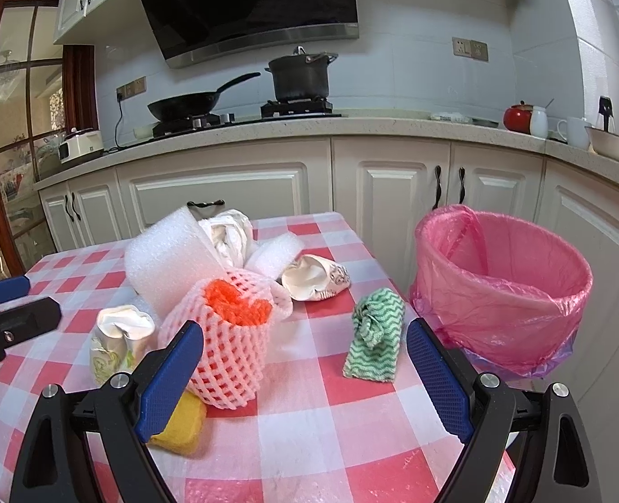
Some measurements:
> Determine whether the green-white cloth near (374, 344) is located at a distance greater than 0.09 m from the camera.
yes
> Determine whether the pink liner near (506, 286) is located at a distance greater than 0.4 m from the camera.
no
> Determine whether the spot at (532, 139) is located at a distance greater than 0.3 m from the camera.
yes
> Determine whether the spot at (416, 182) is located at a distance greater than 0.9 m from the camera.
no
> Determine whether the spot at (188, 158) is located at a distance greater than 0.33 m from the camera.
yes
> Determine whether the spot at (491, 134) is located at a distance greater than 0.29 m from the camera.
yes
